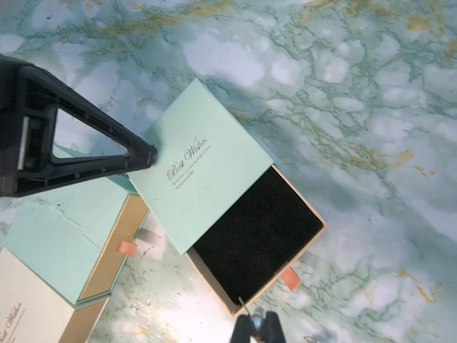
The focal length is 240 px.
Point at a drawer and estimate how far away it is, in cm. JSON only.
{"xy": [258, 234], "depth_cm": 17.0}
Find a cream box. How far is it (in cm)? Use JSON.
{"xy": [14, 316], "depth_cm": 19.5}
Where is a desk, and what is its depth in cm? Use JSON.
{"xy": [448, 166], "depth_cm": 17.4}
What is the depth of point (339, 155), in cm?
19.1
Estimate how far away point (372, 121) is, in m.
0.19
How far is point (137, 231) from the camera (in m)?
0.22
